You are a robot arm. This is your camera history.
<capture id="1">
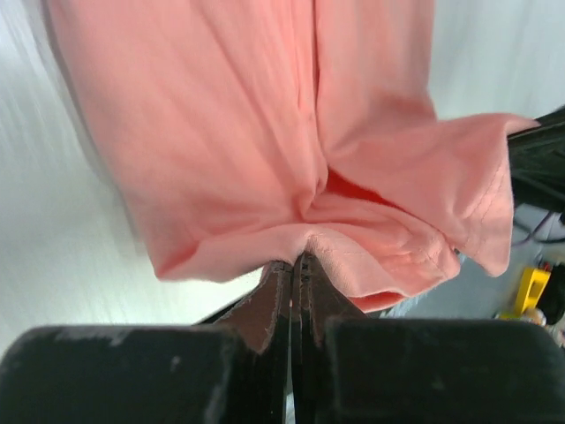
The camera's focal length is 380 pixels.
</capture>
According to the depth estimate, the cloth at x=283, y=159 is 19.5 centimetres from the camera.
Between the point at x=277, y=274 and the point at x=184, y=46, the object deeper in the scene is the point at x=184, y=46.
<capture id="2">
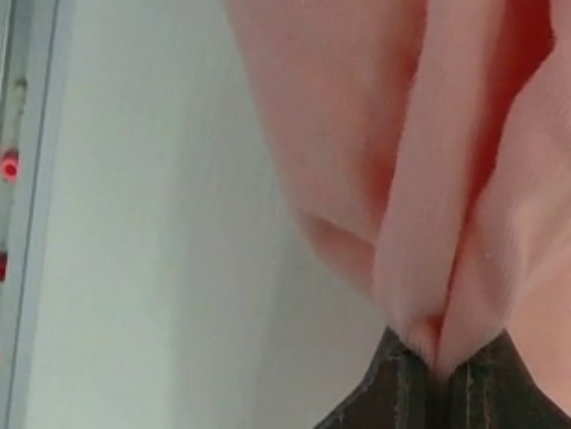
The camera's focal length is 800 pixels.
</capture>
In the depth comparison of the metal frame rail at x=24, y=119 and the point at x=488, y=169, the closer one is the point at x=488, y=169.
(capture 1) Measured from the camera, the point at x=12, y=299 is 14.6 centimetres away.
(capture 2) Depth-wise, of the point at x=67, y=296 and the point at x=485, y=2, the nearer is the point at x=485, y=2.
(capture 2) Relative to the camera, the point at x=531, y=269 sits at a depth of 12.8 centimetres.
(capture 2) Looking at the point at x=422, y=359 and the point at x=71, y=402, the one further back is the point at x=71, y=402.
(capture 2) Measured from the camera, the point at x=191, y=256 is 24.2 centimetres away.
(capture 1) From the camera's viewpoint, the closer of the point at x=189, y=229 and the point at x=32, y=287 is the point at x=32, y=287.
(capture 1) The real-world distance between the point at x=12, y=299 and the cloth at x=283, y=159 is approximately 12.7 centimetres.
